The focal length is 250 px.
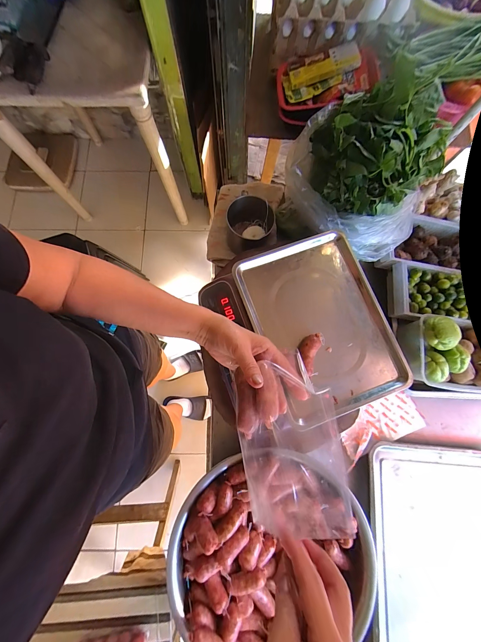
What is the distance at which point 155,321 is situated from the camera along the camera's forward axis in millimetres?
353

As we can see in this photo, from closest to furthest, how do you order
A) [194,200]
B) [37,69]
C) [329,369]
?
[329,369] → [37,69] → [194,200]

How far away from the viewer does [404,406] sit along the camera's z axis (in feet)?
2.07

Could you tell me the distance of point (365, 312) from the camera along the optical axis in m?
0.48

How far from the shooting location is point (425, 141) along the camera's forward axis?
474mm

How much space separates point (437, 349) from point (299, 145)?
526 mm

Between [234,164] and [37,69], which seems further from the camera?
[234,164]

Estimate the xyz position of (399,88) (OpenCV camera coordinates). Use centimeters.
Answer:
(26.2, -38.4, 41.3)

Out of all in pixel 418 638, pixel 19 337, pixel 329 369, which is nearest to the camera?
pixel 19 337

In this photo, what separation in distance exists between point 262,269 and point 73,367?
0.35 metres

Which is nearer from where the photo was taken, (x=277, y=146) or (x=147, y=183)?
(x=277, y=146)

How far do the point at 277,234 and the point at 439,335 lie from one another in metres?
0.45

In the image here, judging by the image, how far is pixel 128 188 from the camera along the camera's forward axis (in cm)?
152.0

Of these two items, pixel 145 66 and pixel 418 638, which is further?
pixel 145 66

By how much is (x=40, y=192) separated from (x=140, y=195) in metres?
0.53

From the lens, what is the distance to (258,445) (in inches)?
19.77

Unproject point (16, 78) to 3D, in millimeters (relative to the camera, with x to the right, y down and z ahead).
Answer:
(-665, -721, 737)

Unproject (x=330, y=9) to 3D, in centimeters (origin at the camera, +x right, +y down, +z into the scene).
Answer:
(19.4, -66.9, 53.5)

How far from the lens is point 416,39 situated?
0.53m

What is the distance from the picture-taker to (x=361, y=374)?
45.8cm

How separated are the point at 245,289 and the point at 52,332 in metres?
0.32

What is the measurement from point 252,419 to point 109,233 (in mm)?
1467

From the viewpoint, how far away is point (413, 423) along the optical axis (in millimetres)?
624
